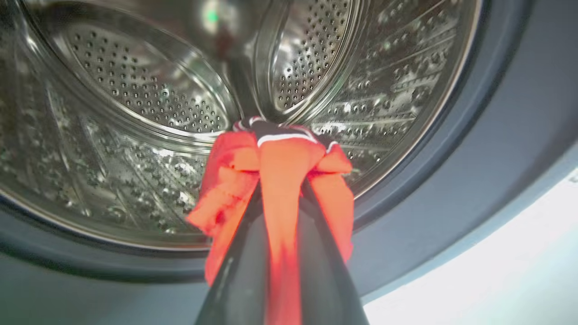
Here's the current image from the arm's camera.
the surface at 534,110 camera depth: 128 mm
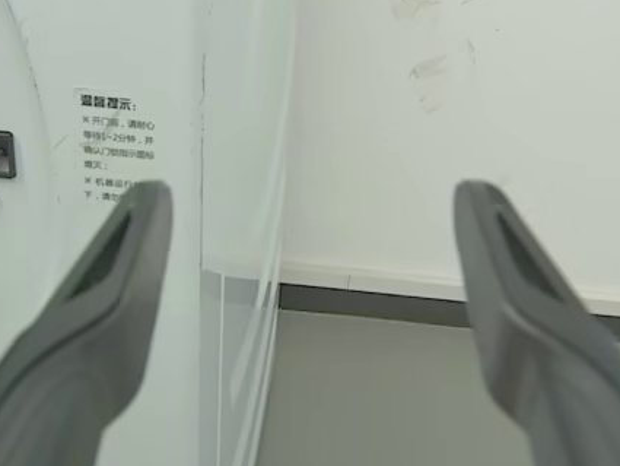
the surface at 99,167 camera depth: 299 mm
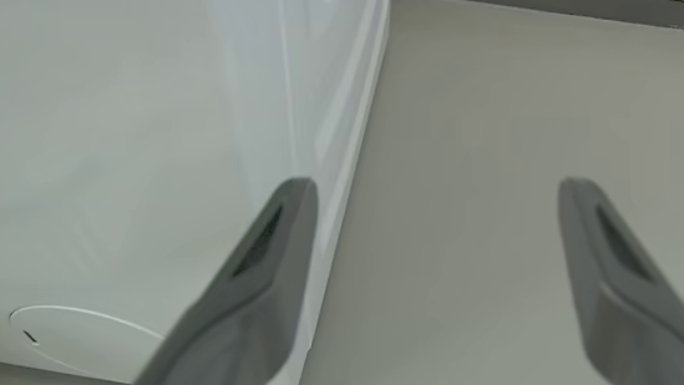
the washing machine at 9,30 camera depth: 215 mm
